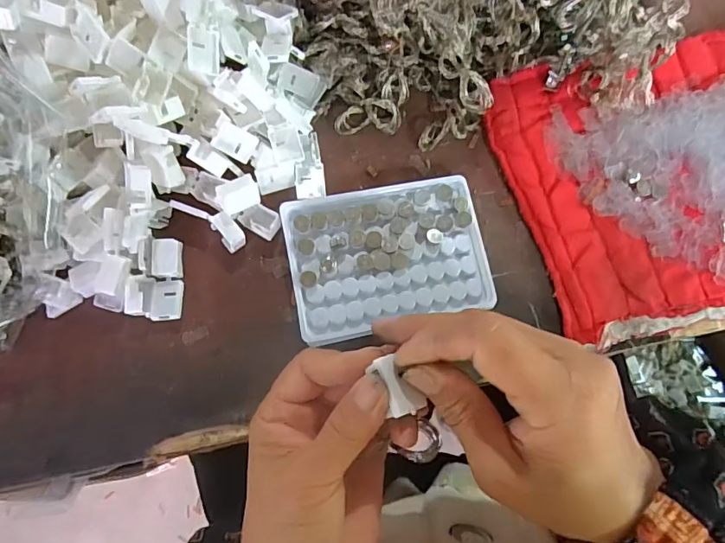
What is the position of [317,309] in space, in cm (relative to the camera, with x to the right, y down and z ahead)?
(-3.0, 2.5, 31.9)

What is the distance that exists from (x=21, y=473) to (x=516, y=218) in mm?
366

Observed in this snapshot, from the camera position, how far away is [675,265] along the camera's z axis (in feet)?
1.122

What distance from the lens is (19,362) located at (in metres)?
0.318

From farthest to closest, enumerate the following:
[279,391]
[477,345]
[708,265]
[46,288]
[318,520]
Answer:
[708,265] → [46,288] → [279,391] → [318,520] → [477,345]

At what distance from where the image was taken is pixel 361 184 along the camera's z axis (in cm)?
35.3

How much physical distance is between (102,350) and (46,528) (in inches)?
33.22

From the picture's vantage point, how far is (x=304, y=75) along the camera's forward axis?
35.3 cm

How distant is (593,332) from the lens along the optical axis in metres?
0.327

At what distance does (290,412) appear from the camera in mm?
242

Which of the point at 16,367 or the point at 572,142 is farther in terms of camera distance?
the point at 572,142

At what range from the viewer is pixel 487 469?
0.201 metres

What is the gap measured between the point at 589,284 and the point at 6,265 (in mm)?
373

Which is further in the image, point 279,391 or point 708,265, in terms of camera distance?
point 708,265

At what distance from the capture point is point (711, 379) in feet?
2.500

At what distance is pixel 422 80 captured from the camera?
14.64 inches

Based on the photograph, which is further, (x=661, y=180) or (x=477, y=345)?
(x=661, y=180)

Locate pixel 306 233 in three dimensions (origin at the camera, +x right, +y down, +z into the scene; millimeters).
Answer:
(-37, -25, 325)

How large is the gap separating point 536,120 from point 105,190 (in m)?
0.307

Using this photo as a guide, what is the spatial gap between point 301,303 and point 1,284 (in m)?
0.179

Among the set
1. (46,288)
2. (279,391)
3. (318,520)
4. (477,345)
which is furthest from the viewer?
(46,288)

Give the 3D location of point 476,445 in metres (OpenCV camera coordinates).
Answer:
(0.047, 0.073, 0.203)

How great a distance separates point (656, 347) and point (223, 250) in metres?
0.730
